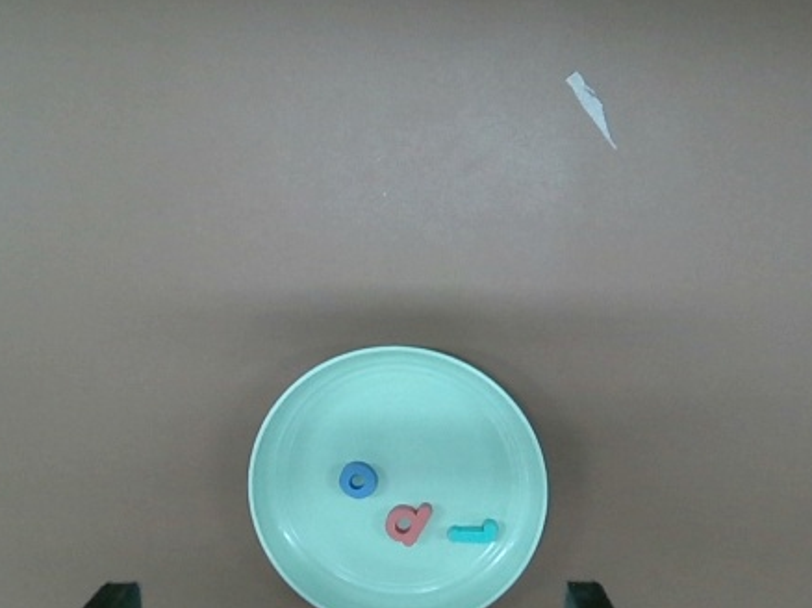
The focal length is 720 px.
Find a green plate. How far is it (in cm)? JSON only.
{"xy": [445, 443], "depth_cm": 48.7}
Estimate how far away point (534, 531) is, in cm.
47.1
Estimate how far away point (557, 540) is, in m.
0.498
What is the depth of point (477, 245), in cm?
47.4
